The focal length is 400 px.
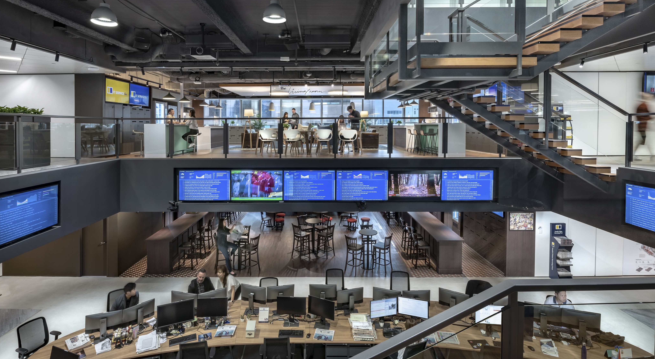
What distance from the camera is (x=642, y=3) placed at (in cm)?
437

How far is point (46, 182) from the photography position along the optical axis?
597 cm

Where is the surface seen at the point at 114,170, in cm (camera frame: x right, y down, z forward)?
(-455, -19, 815)

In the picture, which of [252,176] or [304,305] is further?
[252,176]

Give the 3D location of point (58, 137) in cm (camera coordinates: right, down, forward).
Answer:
(-468, -73, 657)

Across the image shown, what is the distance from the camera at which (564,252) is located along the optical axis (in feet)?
35.1

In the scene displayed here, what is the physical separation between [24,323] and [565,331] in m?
6.60

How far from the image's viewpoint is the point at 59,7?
261 inches

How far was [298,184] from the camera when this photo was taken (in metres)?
8.67

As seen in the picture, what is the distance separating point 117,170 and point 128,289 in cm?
300

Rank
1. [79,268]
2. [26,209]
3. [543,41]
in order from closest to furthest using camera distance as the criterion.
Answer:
[543,41], [26,209], [79,268]

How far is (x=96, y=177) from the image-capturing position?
7444 mm

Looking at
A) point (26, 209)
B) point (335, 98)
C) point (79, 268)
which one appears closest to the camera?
point (26, 209)

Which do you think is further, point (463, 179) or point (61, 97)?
point (61, 97)

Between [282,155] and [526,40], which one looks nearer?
[526,40]

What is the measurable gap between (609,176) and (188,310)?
690cm

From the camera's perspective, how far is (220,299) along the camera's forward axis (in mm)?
6119

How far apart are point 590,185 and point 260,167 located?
628 centimetres

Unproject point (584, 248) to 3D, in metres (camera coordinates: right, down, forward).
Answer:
(7.05, 1.92, 11.45)

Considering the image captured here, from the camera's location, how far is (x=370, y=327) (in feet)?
19.7

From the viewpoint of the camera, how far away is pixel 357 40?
28.6ft

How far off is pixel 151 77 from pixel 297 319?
458 inches

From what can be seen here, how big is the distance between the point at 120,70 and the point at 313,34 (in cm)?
563
